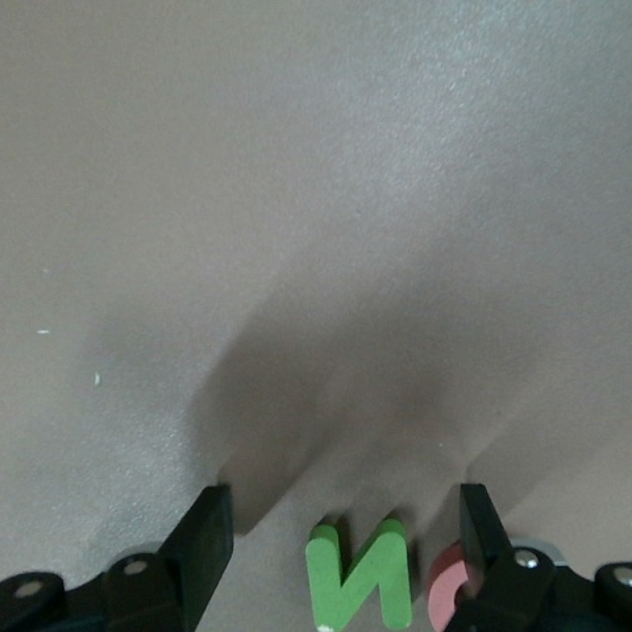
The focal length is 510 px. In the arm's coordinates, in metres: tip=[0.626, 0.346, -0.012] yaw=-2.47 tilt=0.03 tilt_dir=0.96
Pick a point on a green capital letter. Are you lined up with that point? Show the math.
Green capital letter: pixel (379, 566)
Going straight down, the gripper lands at: (344, 503)
Offset right in the picture ≈ 0.011 m
Offset up in the picture ≈ -0.012 m
Picture right, in the arm's axes = (cos(yaw), sin(yaw)) = (cos(-2.47), sin(-2.47)) = (-0.783, -0.622)
Picture up, in the arm's axes = (-sin(yaw), cos(yaw)) = (0.622, -0.783)
Move = offset right × picture right + offset up × picture up = 0.011 × (-0.783, -0.622) + (-0.012) × (0.622, -0.783) = (-0.016, 0.003) m
Target = tip + move = (0.626, 0.346) + (-0.016, 0.003) = (0.610, 0.349) m
Length of the move = √((-0.016)² + 0.003²) = 0.016 m
Lined up (within 0.02 m)? 0.016 < 0.02, so yes
